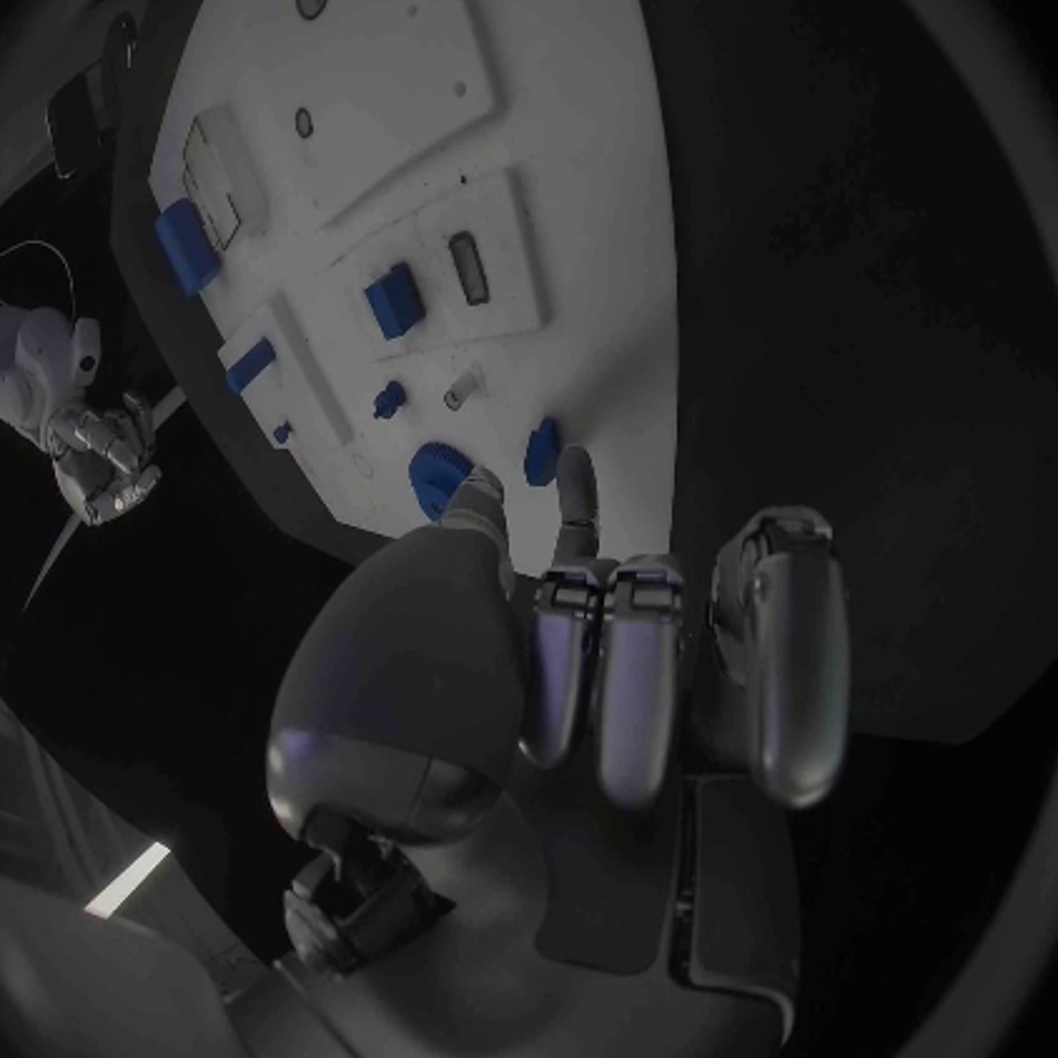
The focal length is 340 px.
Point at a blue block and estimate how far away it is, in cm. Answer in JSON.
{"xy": [397, 304], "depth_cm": 13.0}
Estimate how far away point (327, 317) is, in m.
0.18
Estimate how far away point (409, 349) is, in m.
0.16
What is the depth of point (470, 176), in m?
0.10
